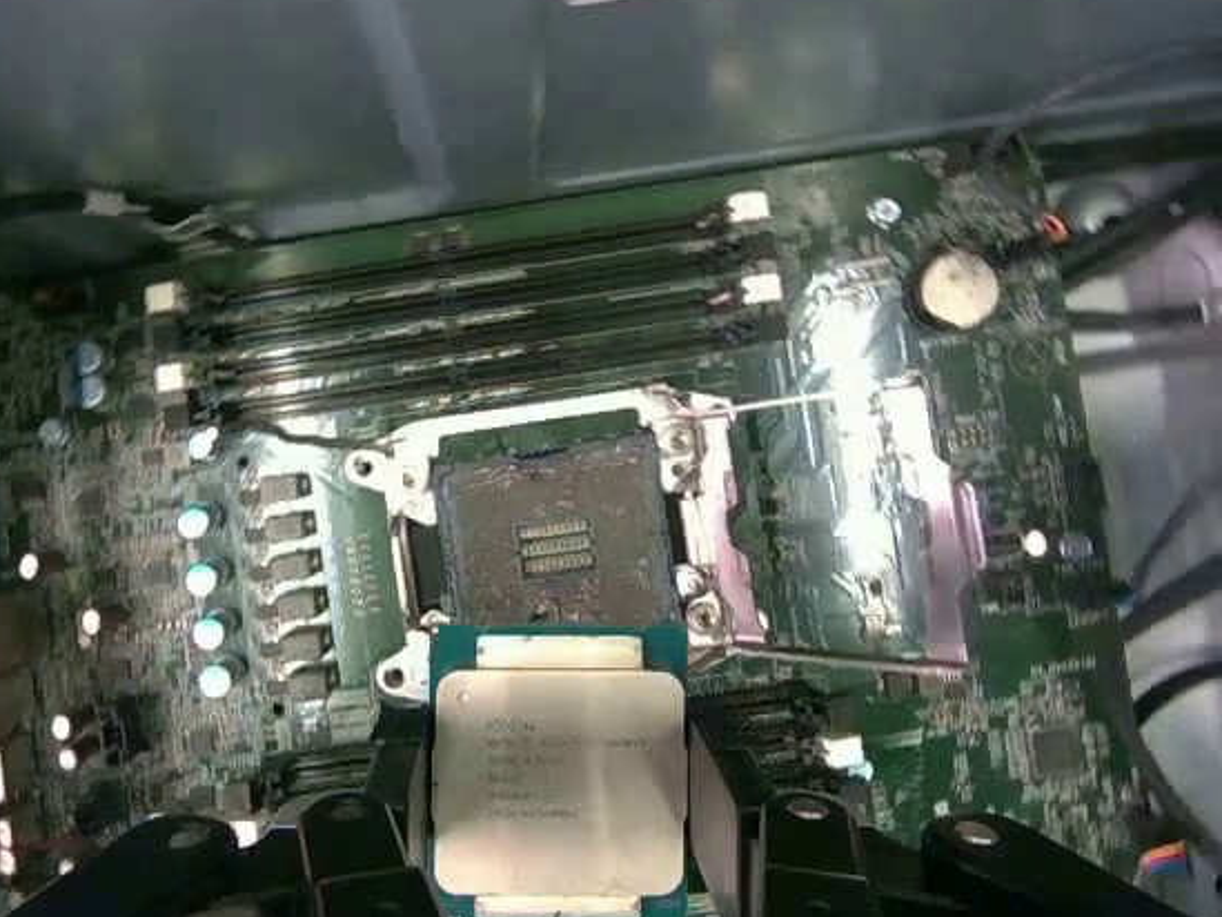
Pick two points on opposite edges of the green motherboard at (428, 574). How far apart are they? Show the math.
True size ≈ 28.0 cm
Edge pixels: (49, 616), (1100, 500)
Size in pixels = sqrt((1100 - 49)^2 + (616 - 500)^2) = 1057 px
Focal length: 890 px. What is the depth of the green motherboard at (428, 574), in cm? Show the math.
Depth = focal length * true size / size in pixels = 890 * 28.0 / 1057 = 23.6 cm
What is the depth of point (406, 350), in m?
0.236
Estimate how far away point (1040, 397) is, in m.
0.232
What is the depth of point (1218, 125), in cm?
24.5
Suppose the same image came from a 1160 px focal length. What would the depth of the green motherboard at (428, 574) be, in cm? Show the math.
Depth = focal length * true size / size in pixels = 1160 * 28.0 / 1057 = 30.7 cm
